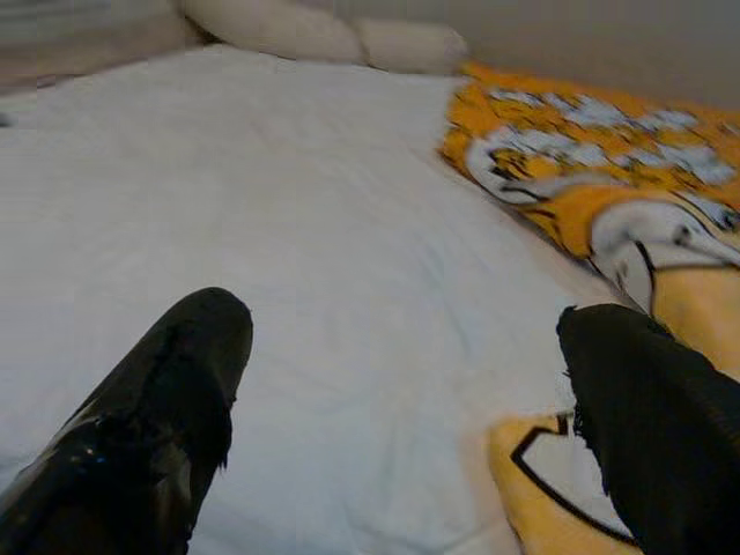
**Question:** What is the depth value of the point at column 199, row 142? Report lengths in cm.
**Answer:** 70.0 cm.

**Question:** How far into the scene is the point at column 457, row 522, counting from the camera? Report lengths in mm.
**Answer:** 278 mm.

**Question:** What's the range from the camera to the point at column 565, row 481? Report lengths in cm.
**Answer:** 26.5 cm.

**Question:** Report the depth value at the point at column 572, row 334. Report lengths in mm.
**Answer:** 100 mm.

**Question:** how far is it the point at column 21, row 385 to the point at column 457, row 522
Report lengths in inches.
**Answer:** 12.3 in.

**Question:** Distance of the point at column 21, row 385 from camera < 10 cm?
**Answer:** No.

